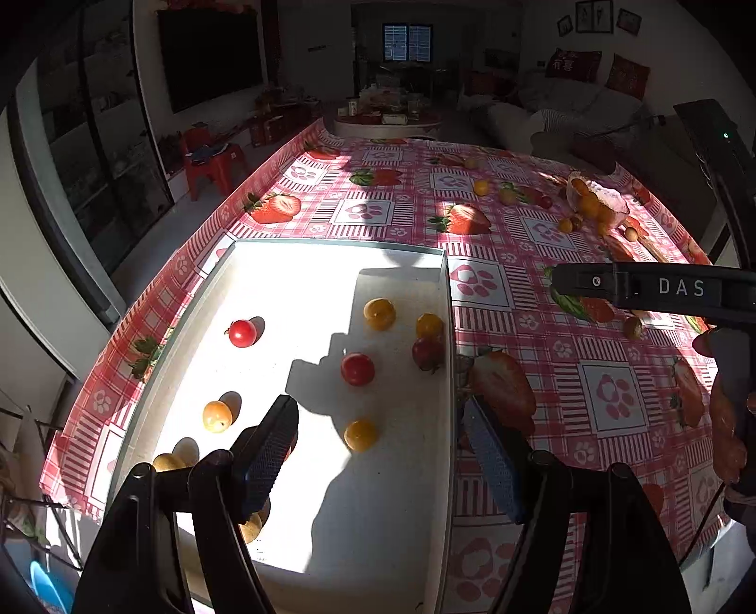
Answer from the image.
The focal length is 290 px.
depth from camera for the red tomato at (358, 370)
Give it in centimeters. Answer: 18.7 centimeters.
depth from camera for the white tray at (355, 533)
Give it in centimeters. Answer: 13.5 centimeters.
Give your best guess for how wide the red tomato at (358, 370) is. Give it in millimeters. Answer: 22 millimeters.
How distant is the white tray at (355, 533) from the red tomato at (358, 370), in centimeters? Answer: 10.4 centimeters.
